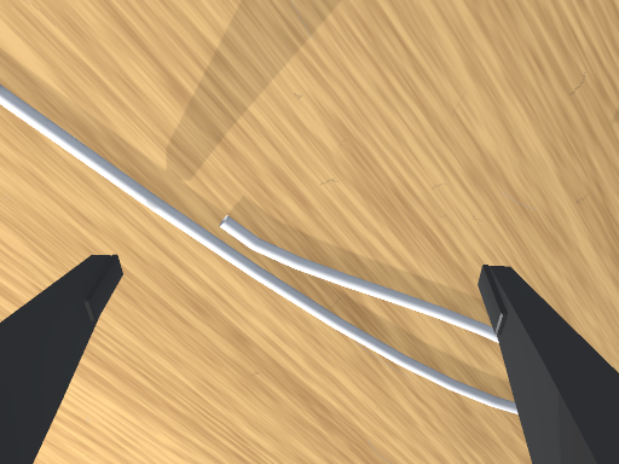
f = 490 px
If I'm looking through this camera, how far away is the spot at (244, 376)? [centimetres] -> 19.5 centimetres
Depth reading at the spot at (414, 21)? [centimetres] -> 13.7 centimetres
What is the distance between the camera and the spot at (323, 424)? [centimetres] -> 20.9 centimetres
What's the range from the camera to the spot at (336, 169)? [centimetres] -> 15.6 centimetres
quick q: the spot at (362, 30) under 30 centimetres from the cam? -> yes
